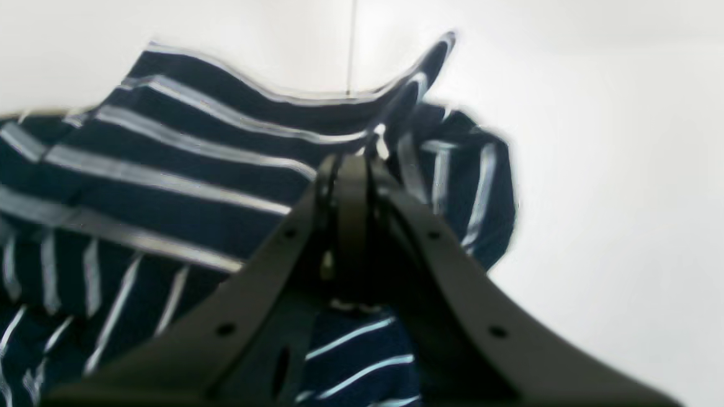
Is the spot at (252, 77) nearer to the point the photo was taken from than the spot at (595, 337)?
Yes.
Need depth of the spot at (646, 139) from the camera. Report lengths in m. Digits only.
0.206
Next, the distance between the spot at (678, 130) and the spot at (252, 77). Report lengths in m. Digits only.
0.255
